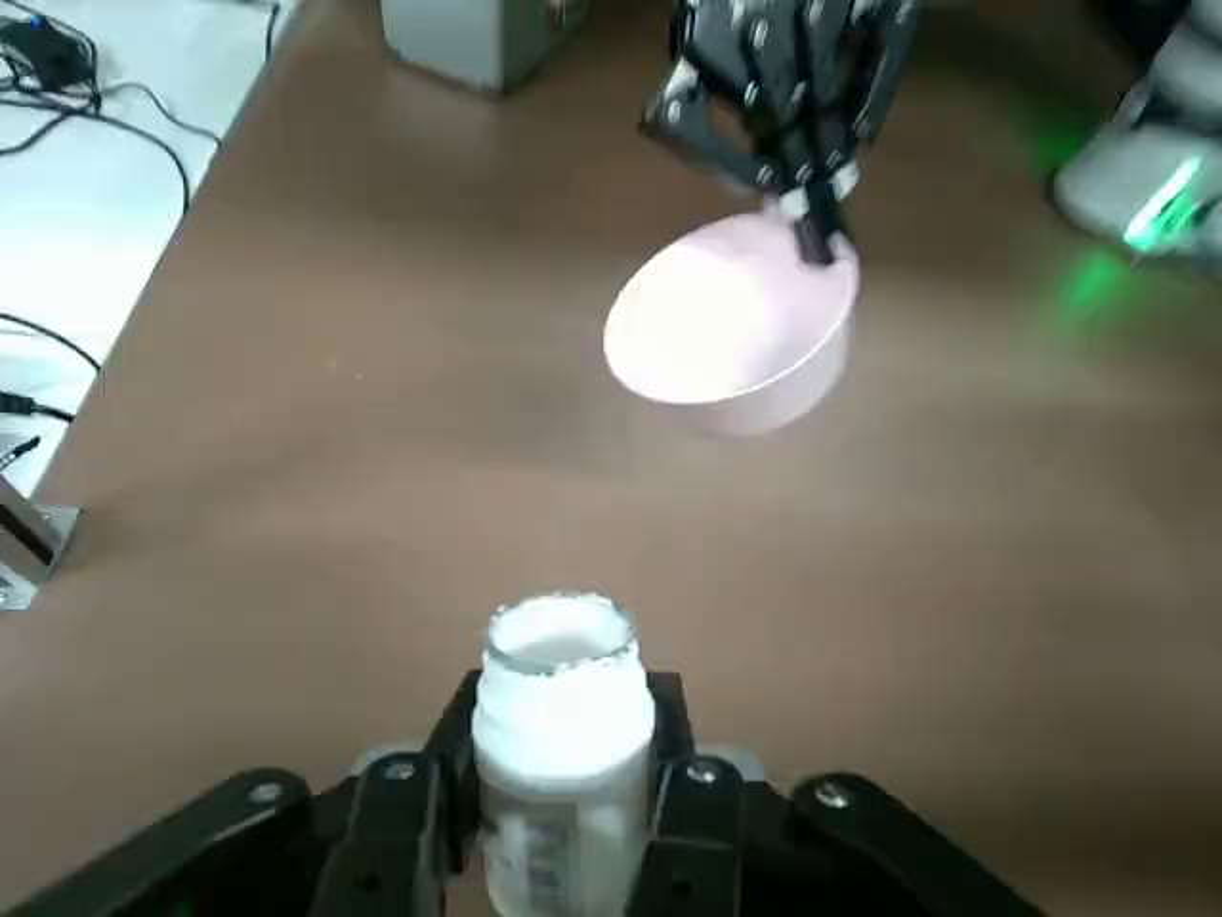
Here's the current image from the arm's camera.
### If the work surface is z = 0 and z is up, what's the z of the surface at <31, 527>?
around 42 millimetres

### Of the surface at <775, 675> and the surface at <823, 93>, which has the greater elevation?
the surface at <823, 93>

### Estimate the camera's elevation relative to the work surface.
around 476 millimetres

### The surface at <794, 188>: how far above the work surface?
around 272 millimetres

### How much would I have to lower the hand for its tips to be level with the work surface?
around 319 millimetres

